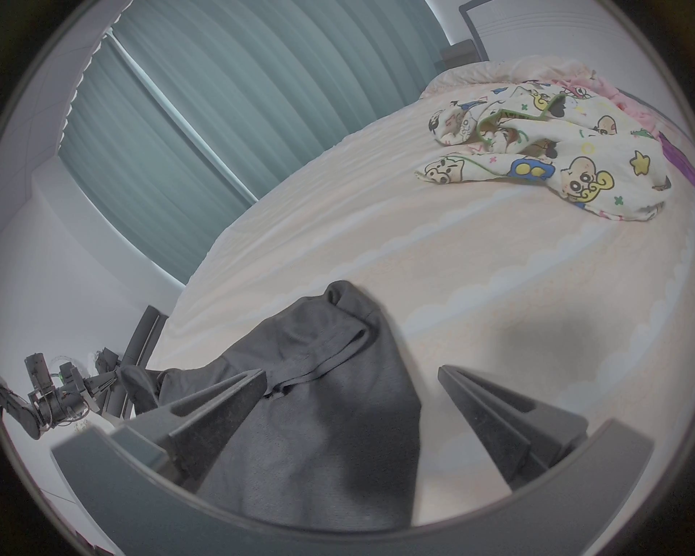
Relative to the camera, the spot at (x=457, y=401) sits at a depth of 0.068 meters.
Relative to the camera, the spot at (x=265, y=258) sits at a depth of 0.319 meters.
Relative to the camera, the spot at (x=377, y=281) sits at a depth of 0.150 meters.
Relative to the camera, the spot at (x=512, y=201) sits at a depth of 0.119 meters.
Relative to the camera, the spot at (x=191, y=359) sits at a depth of 0.260 meters.
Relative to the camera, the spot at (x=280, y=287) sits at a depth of 0.227 meters.
